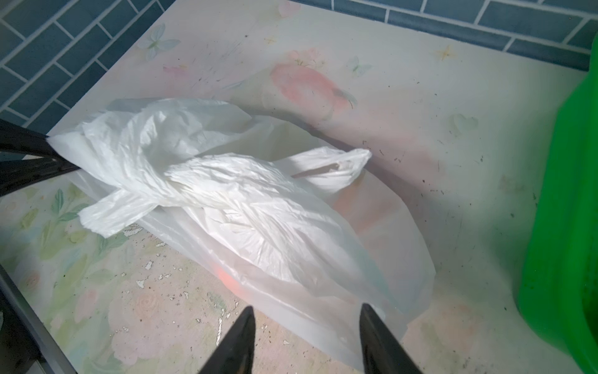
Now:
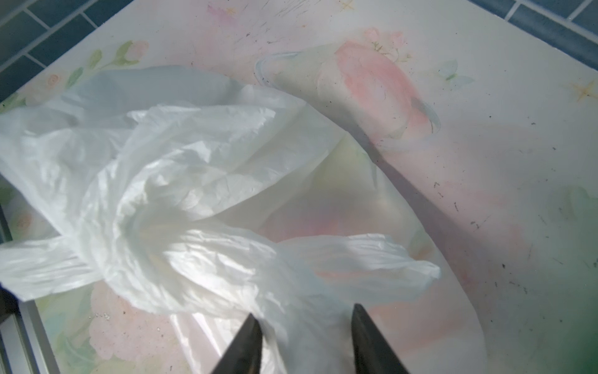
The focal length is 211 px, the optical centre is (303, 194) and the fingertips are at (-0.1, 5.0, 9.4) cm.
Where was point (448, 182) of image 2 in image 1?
[372, 137]
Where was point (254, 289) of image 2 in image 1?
[237, 184]
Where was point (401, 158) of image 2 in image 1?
[336, 131]
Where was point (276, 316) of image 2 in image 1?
[255, 197]
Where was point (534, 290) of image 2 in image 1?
[448, 190]
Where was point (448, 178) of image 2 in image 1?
[371, 135]
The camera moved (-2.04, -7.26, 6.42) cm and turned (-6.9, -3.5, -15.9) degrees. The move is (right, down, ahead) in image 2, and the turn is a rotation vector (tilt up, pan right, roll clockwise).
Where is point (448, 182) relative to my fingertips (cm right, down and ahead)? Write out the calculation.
In image 1: (372, 137)
Lens distortion: small, but non-square pixels can throw off triangulation
Estimated depth ~ 24.9 cm
Right of the camera = (x - centre x) * depth / focal length = (448 - 303) * 24.9 / 211 = 17.1 cm
Down from the camera = (y - centre y) * depth / focal length = (182 - 194) * 24.9 / 211 = -1.4 cm
From the fingertips = (right, down, depth) - fingertips = (17.1, -1.4, 24.9) - (-0.1, 5.0, 9.4) = (17.2, -6.4, 15.5) cm
Between the fingers? no
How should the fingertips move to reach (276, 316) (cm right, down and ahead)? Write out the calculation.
In image 1: (255, 197)
Lens distortion: small
Without the rotation = (255, 197) rotated by (6.9, 3.5, 15.9) degrees = (272, 160)
Parallax in y = 160 - 316 = -156 px
Pixels from centre = 160 - 194 = -34 px
Depth = (focal length * move down - pixels from centre * move ahead) / parallax = (211 * (-7.26) - (-34) * 6.42) / (-156) = (-1531.86 - (-218.28)) / (-156) = -1313.58 / (-156) = 8.4 cm
Right of the camera ~ -1.1 cm
Down from the camera ~ 4.5 cm
From the fingertips = (right, down, depth) - fingertips = (-1.1, 4.5, 8.4) - (-0.1, 5.0, 9.4) = (-1.0, -0.5, -1.0) cm
Between the fingers? yes
